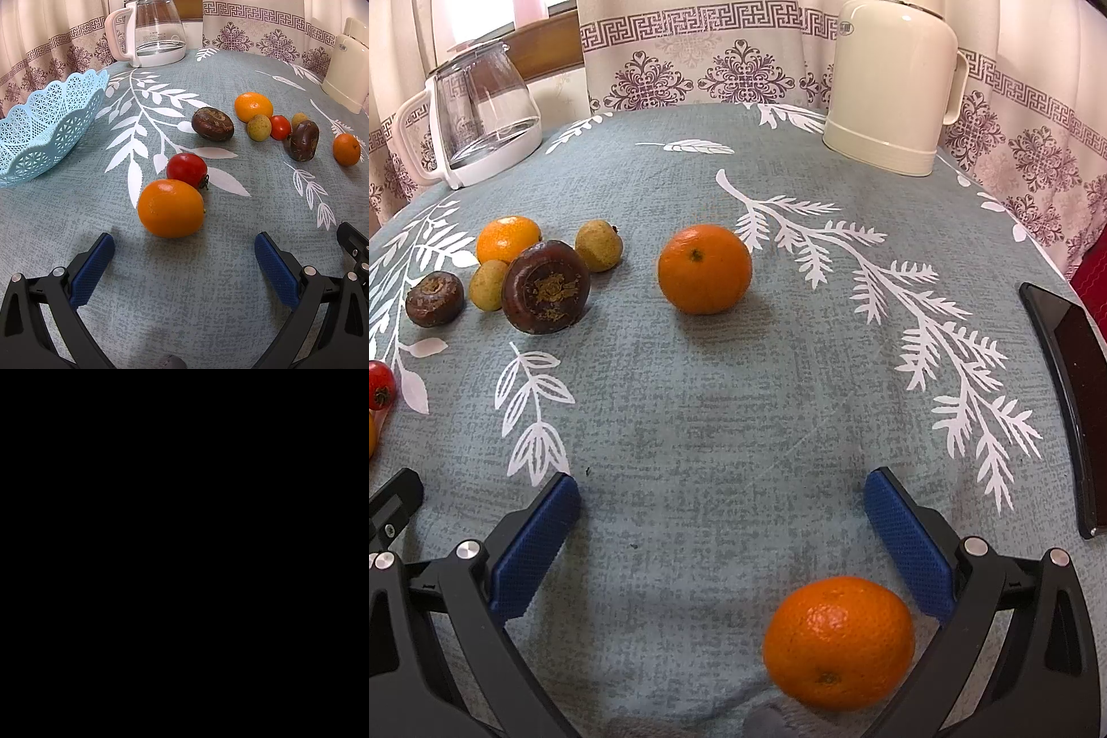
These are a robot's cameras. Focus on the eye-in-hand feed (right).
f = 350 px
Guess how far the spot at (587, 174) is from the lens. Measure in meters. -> 0.251m.
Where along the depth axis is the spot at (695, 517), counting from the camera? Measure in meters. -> Roughly 0.102m.
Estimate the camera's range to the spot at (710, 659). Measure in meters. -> The depth is 0.075m.
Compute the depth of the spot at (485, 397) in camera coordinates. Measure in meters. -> 0.125m or so.
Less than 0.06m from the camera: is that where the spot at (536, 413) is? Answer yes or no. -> No
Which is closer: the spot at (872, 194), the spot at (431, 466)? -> The spot at (431, 466) is the nearer one.
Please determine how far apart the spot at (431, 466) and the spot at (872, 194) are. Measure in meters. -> My estimate is 0.318m.
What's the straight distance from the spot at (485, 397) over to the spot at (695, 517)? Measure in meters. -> That's roughly 0.107m.
